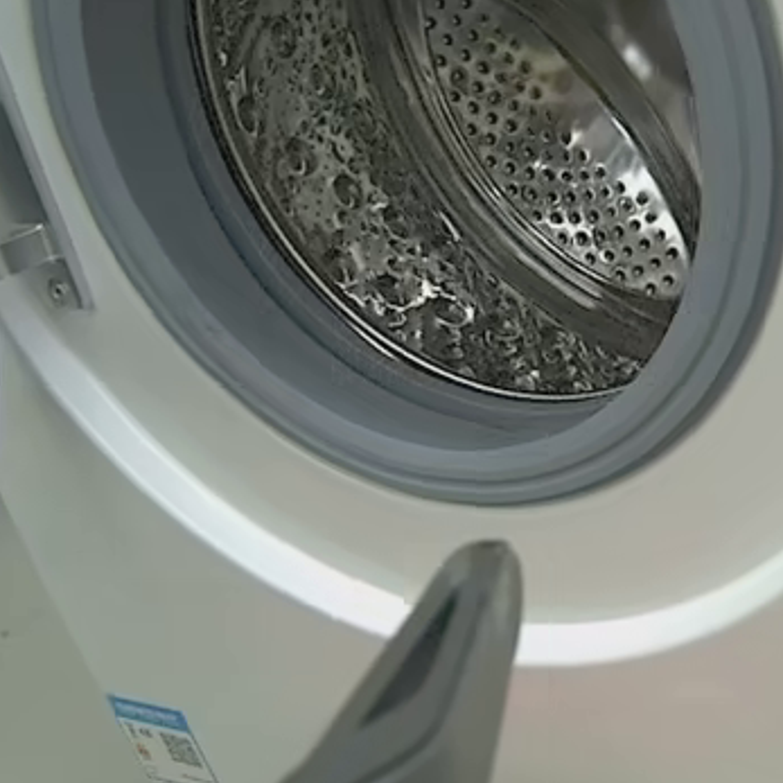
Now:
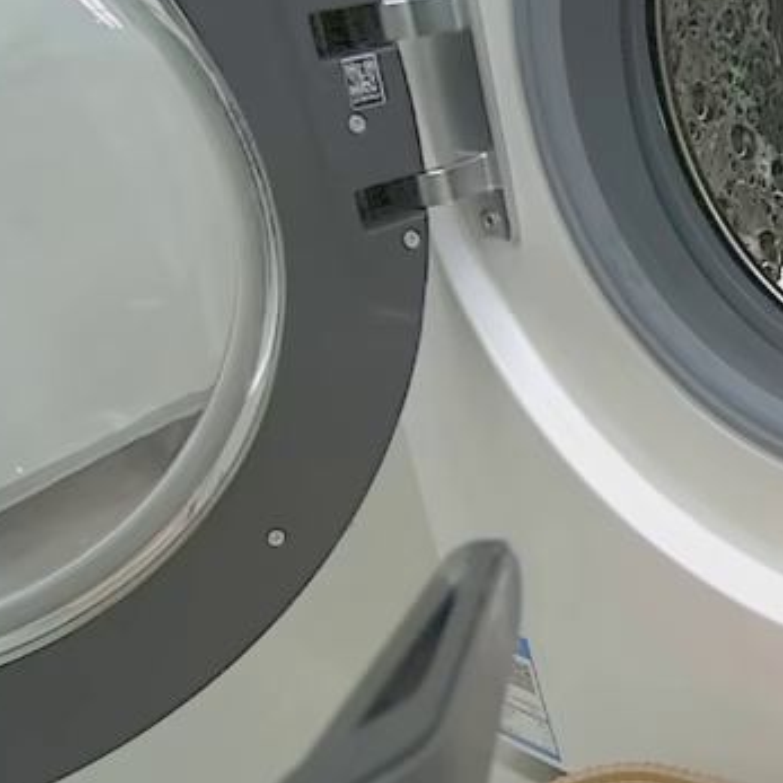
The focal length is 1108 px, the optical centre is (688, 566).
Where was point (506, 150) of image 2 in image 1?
[63, 220]
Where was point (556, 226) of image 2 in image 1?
[128, 291]
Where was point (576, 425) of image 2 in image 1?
[186, 482]
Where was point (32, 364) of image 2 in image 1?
out of view
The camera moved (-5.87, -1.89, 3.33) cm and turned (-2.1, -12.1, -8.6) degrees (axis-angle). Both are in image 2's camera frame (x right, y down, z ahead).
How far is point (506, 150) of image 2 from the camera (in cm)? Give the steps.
In image 1: (63, 220)
Lens distortion: small
With the camera's turn undone = (63, 220) rotated by (2.1, 12.1, 8.6) degrees = (391, 139)
Parallax in x = 391 - 506 = -115 px
Pixels from centre = 391 - 688 = -297 px
Depth = (focal length * move right - pixels from centre * move ahead) / parallax = (1108 * (-5.87) - (-297) * 3.33) / (-115) = (-6503.96 - (-989.01)) / (-115) = -5514.95 / (-115) = 48.0 cm
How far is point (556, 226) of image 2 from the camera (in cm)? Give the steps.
In image 1: (128, 291)
Lens distortion: small
With the camera's turn undone = (128, 291) rotated by (2.1, 12.1, 8.6) degrees = (438, 211)
Parallax in x = 438 - 556 = -118 px
Pixels from centre = 438 - 688 = -250 px
Depth = (focal length * move right - pixels from centre * move ahead) / parallax = (1108 * (-5.87) - (-250) * 3.33) / (-118) = (-6503.96 - (-832.5)) / (-118) = -5671.46 / (-118) = 48.1 cm
